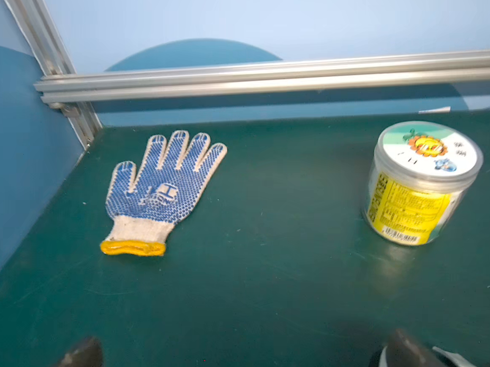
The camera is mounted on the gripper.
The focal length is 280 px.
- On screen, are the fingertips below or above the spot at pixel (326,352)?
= above
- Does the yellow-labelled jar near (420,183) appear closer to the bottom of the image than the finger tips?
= no
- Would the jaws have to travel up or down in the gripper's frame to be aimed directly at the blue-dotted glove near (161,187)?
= down
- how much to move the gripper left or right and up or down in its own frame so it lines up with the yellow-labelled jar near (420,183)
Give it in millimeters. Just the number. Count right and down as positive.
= 141, 20
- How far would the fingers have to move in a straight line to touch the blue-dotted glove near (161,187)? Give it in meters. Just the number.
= 0.274
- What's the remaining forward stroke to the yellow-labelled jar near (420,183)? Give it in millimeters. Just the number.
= 133
